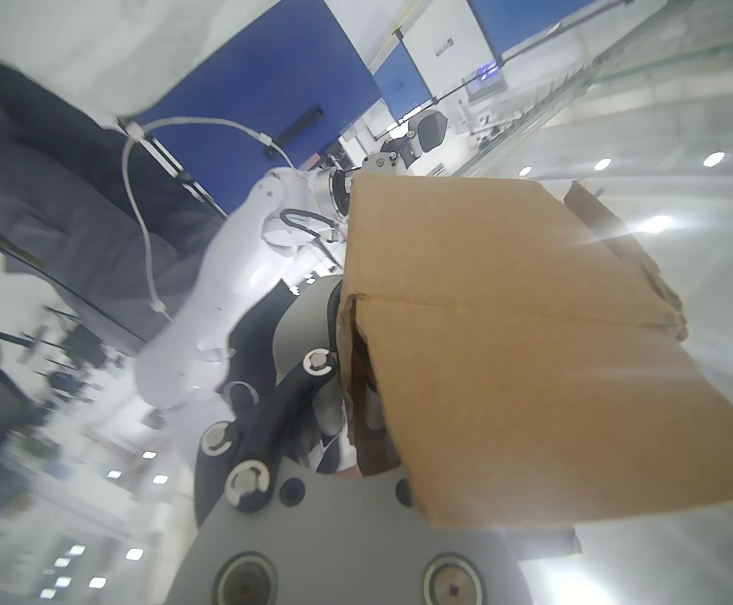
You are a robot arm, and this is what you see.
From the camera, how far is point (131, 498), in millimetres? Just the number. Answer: 4056
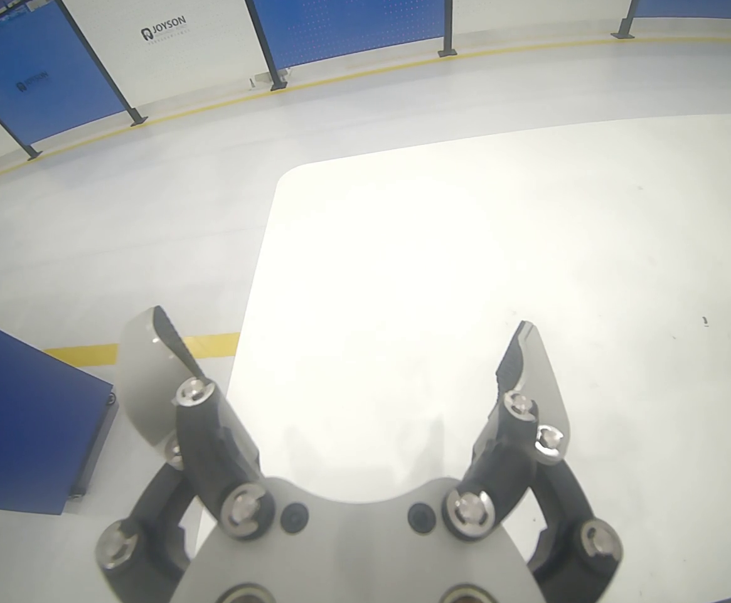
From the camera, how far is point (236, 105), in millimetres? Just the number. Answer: 2683
